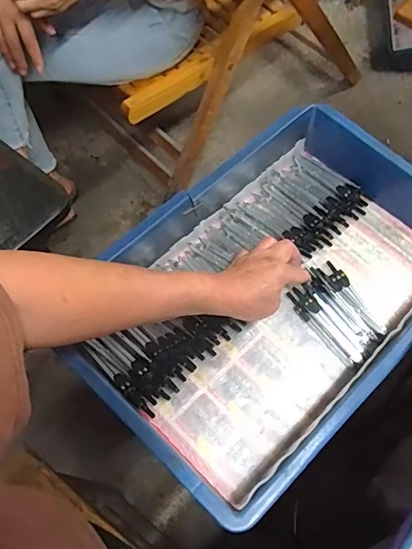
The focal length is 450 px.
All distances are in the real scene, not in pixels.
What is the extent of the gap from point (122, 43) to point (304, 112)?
0.428m

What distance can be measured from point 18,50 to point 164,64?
26.8 cm

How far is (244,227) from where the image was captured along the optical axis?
0.566 metres

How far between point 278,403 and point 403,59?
1.222 metres

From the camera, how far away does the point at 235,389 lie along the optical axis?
474 mm

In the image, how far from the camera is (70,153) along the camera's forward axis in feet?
4.154

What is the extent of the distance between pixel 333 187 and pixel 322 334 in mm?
201

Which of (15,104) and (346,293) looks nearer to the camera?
(346,293)

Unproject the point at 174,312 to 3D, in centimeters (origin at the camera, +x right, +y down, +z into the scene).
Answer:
(-2.7, 3.6, 40.5)

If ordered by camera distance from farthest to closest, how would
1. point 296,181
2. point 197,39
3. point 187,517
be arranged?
1. point 197,39
2. point 187,517
3. point 296,181

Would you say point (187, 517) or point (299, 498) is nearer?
point (299, 498)

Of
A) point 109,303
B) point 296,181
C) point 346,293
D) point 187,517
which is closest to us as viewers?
point 109,303

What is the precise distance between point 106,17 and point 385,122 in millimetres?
799

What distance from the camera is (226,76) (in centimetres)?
96.2

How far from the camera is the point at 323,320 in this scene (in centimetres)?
50.3

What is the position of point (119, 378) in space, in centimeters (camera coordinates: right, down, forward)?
(-8.6, 10.6, 45.0)

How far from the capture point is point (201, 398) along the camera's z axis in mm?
471

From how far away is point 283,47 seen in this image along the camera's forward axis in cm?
136.8

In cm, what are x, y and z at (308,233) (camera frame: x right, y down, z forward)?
(12.7, -4.8, 54.8)

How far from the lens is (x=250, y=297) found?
0.431 meters

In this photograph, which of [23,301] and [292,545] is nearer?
[23,301]

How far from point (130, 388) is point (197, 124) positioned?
2.359 ft

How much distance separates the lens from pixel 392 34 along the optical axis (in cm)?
133.8
